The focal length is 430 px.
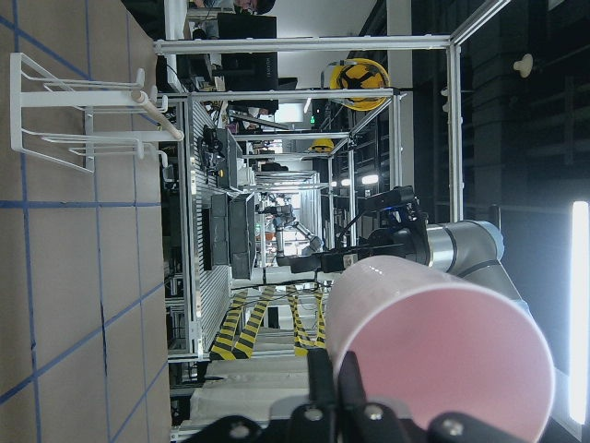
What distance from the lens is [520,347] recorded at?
0.161 metres

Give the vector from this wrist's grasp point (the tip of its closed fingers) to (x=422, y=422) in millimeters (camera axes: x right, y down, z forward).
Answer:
(43, 31, 29)

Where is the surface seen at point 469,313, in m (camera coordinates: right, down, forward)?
(0.071, 0.039, 0.179)

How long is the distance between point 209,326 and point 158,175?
0.975 m

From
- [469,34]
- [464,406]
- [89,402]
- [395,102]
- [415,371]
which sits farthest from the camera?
[395,102]

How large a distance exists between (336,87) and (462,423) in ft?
6.569

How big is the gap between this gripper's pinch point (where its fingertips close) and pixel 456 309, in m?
0.065

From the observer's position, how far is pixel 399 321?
20.6 cm

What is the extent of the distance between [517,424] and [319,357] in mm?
84

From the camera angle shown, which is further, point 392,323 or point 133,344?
point 133,344

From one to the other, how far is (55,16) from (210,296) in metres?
1.563

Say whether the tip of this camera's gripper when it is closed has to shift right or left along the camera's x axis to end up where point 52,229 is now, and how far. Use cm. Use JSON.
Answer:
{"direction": "left", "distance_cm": 39.3}

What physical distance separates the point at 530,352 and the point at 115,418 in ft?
3.071

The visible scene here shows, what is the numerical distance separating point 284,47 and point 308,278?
965 millimetres

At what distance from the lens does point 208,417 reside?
2372 millimetres

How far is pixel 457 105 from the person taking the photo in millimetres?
1324

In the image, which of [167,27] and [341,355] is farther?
[167,27]

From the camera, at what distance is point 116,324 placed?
908 millimetres

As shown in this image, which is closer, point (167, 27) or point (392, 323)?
point (392, 323)

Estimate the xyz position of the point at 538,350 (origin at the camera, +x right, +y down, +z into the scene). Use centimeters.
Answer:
(8.6, 4.7, 15.3)

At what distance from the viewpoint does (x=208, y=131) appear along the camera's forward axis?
2.156 metres

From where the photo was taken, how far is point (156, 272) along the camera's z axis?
1215 mm

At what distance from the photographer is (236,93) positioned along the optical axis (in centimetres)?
188.8

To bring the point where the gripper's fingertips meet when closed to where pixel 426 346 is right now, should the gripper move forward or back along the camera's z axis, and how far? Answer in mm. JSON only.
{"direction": "forward", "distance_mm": 41}

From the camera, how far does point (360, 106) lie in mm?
1993

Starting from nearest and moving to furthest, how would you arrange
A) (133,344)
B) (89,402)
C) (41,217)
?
(41,217) → (89,402) → (133,344)

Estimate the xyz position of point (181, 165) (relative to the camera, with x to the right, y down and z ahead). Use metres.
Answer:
(-0.503, -0.235, 1.817)
